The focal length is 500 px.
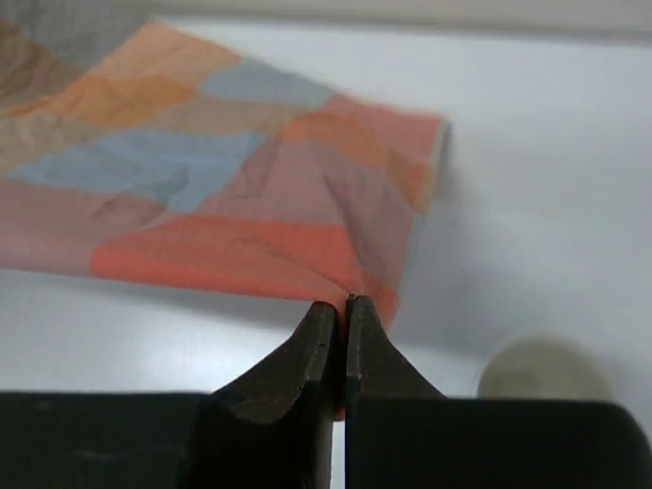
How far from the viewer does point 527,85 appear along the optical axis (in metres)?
0.438

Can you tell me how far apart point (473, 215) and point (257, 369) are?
35.7 cm

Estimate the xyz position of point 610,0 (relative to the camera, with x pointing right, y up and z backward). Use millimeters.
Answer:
(245, 210, -407)

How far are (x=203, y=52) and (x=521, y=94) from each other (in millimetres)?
310

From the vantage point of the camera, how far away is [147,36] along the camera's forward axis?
50.1cm

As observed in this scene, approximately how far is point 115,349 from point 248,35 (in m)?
0.328

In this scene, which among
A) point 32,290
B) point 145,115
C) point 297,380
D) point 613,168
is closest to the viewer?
point 297,380

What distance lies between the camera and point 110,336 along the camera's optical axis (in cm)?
45.2

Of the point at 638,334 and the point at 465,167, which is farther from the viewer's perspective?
the point at 465,167

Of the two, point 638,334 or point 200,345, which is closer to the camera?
point 638,334

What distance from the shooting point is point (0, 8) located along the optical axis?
0.491m

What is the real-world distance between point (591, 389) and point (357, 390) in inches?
10.23

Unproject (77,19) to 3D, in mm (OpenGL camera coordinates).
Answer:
(-240, 218, -500)

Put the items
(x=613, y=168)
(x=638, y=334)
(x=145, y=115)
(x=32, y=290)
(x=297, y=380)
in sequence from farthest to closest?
1. (x=32, y=290)
2. (x=145, y=115)
3. (x=613, y=168)
4. (x=638, y=334)
5. (x=297, y=380)

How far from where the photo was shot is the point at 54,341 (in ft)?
1.524

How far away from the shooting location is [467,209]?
0.419m

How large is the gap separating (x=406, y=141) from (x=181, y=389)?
0.285 m

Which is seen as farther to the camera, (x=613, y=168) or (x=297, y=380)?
(x=613, y=168)

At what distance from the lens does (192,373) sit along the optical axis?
428 millimetres

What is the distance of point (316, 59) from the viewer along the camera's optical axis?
48.9 centimetres

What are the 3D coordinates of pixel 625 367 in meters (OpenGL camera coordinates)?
(0.229, -0.094, -0.362)

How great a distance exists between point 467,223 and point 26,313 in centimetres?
40.8

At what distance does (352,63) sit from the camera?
1.574ft
